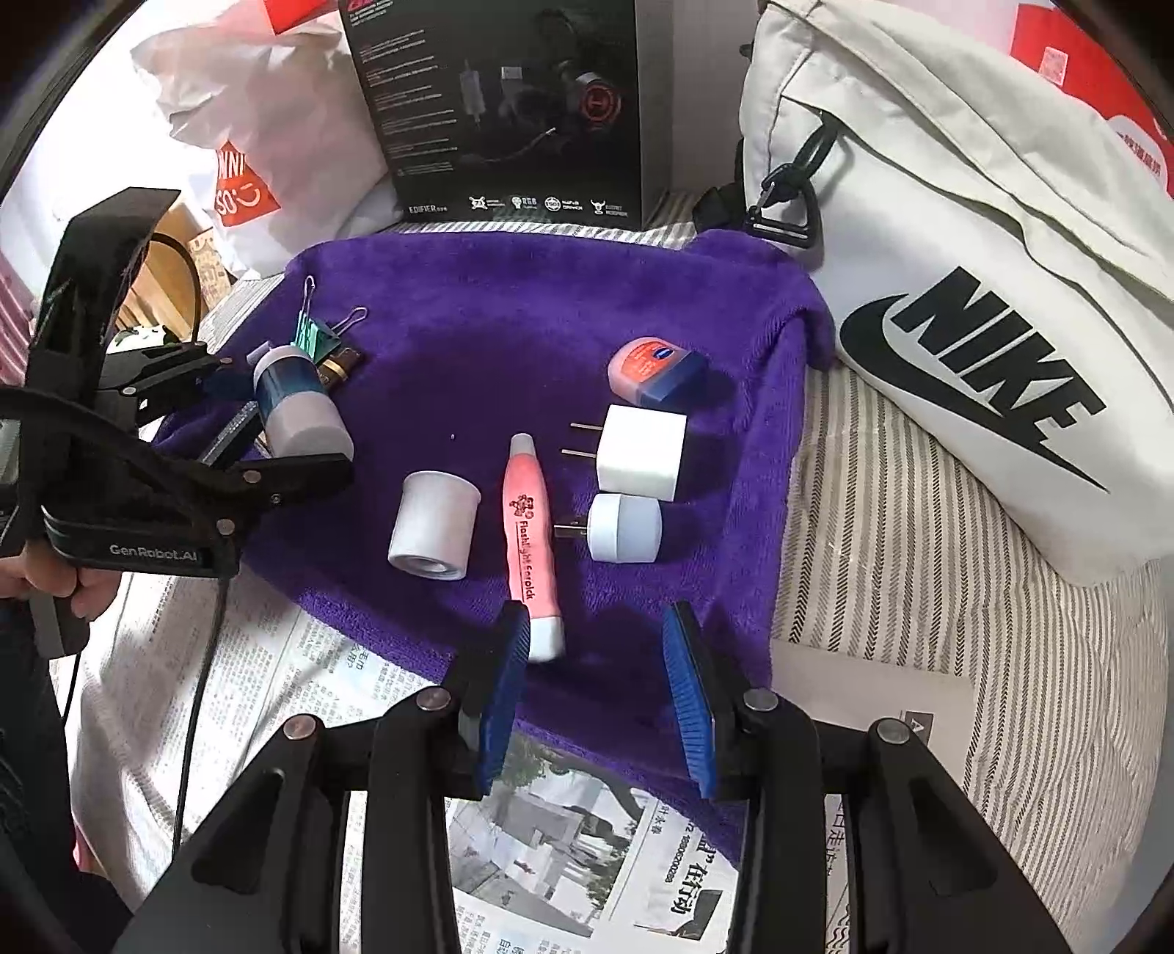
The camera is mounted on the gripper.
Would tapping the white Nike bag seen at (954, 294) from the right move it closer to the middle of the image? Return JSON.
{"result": "yes"}

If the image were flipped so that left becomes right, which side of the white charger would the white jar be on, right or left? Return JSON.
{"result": "right"}

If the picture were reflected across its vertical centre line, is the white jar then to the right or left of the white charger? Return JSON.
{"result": "right"}

